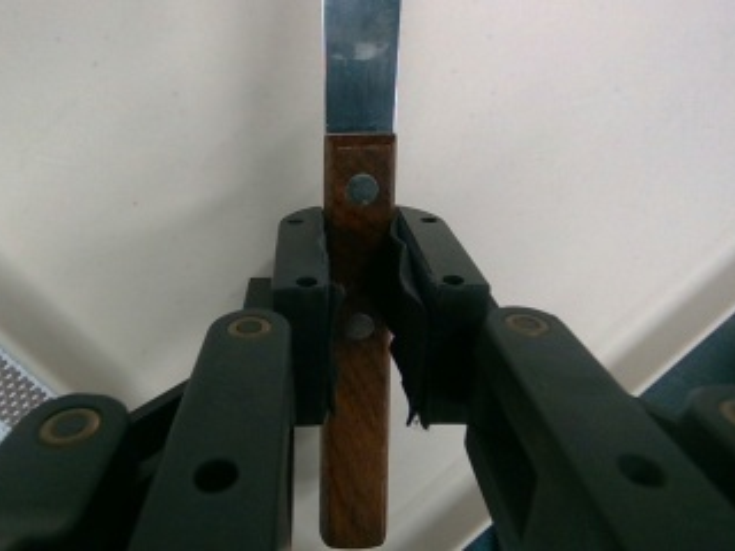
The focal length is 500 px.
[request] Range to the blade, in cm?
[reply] Around 8.6 cm.
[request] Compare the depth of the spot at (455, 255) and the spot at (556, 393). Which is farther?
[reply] That would be the spot at (455, 255).
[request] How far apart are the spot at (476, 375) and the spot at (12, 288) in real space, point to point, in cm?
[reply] Just about 9.0 cm.
